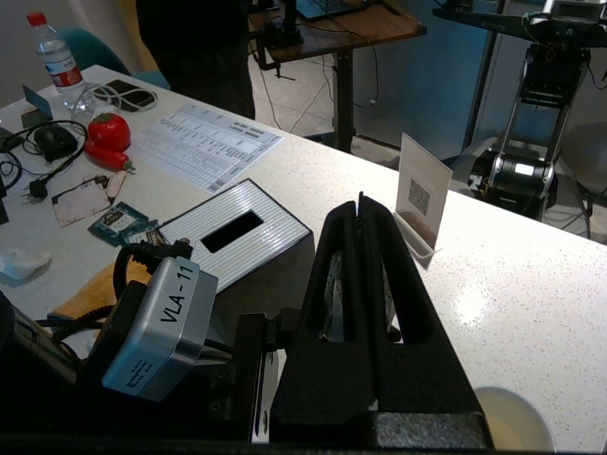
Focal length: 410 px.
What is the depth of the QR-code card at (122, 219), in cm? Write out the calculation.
Real span: about 7.4 cm
Edges: (101, 239), (134, 209)
Apparent span = sqrt((134 - 101)^2 + (239 - 209)^2) = 45 px
Depth = focal length * real span / apparent span = 410 * 7.4 / 45 = 67.4 cm
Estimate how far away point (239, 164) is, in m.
0.812
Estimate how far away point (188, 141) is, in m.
0.881
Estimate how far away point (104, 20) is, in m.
2.099
